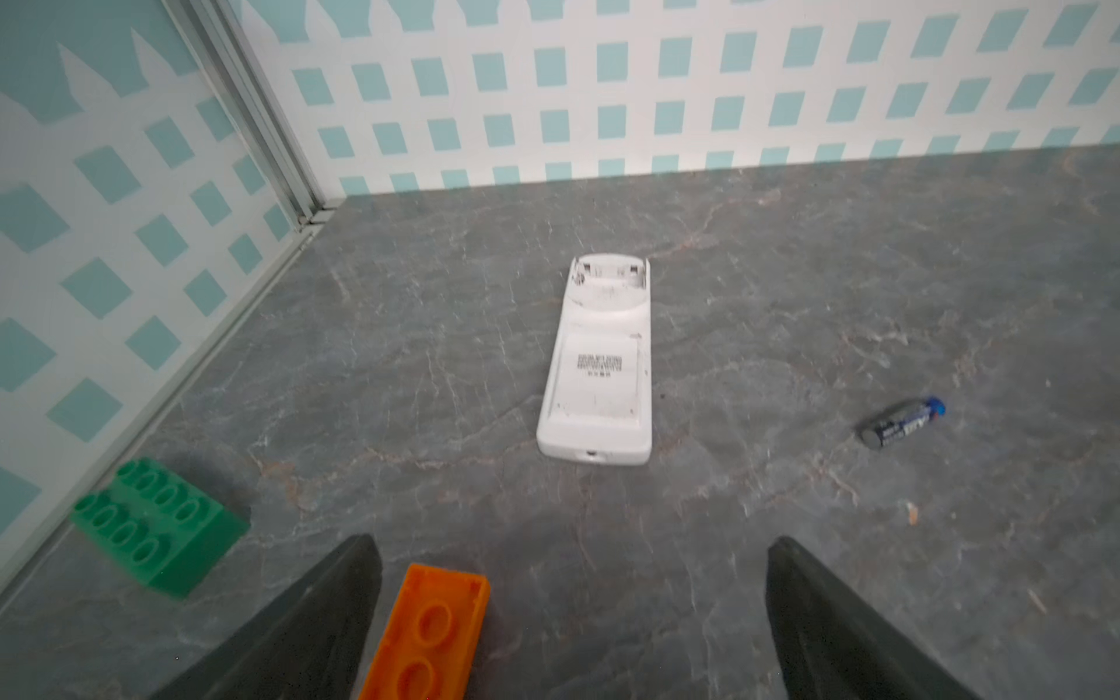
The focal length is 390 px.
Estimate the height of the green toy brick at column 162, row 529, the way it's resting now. about 2.4 cm
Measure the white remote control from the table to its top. about 1.9 cm
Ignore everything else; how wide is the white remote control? about 5.4 cm
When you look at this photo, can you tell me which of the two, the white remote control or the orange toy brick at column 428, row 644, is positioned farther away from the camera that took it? the white remote control
